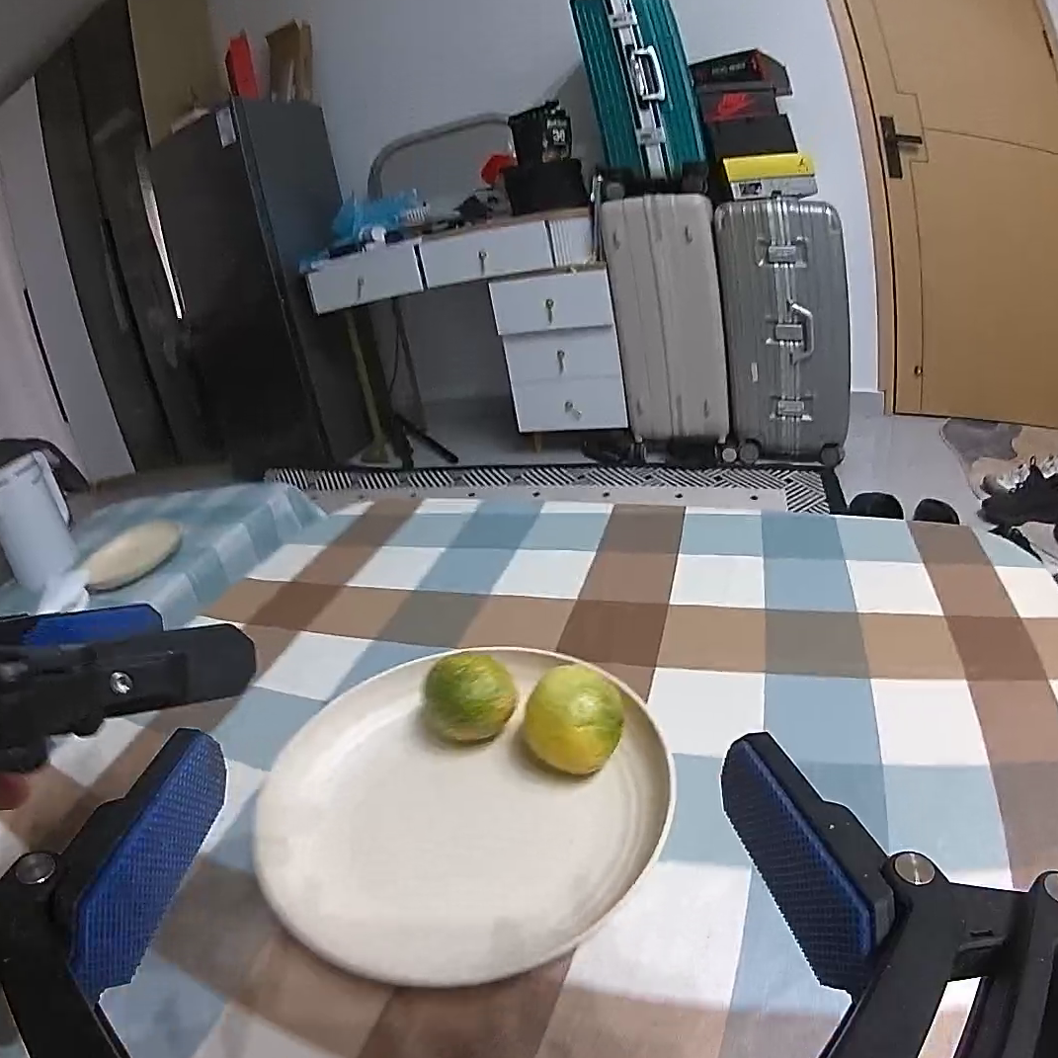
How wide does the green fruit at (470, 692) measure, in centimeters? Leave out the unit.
4.7
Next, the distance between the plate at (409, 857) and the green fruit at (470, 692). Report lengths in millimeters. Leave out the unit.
84
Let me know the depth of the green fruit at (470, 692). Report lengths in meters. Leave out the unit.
0.287
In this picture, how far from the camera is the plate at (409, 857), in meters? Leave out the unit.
0.254
